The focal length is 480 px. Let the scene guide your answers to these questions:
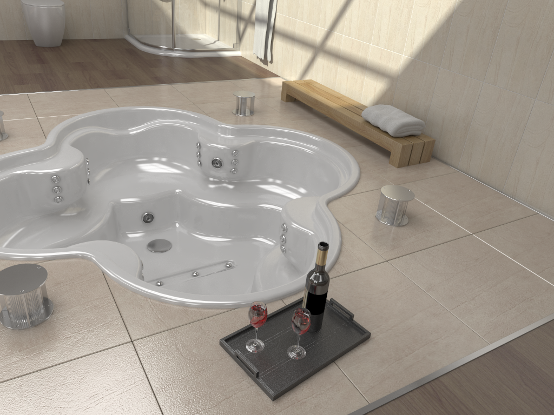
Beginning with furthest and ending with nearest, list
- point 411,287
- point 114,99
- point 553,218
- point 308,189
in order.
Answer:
point 114,99 > point 308,189 > point 553,218 > point 411,287

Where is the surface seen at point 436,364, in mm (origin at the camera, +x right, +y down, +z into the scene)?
(477, 470, 1436)

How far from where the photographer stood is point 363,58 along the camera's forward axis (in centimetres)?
325

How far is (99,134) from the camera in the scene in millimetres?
2984

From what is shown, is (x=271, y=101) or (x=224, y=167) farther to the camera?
(x=271, y=101)

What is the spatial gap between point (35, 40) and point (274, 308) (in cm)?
394

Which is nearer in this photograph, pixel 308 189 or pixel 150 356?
pixel 150 356

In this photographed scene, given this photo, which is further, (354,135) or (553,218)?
(354,135)

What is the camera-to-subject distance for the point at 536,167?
2.34 meters

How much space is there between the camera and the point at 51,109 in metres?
3.00

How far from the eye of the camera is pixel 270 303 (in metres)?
1.61

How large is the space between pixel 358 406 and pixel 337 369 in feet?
0.42

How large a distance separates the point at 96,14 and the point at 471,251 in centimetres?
433

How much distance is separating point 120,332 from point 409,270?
1069mm

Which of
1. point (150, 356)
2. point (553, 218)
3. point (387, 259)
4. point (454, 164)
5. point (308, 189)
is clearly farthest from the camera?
point (308, 189)

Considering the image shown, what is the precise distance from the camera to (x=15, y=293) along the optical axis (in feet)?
4.44

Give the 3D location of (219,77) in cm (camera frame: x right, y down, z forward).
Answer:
(-48, -109, 400)

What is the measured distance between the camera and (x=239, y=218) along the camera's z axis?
3.01 m

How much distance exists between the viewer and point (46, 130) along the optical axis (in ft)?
8.90

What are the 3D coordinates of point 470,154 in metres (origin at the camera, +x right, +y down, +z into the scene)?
(1.07, -0.29, 2.66)

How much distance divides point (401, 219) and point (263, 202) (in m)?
1.08

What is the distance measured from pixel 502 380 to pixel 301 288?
673 mm

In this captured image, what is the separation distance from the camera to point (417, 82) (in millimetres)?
2885
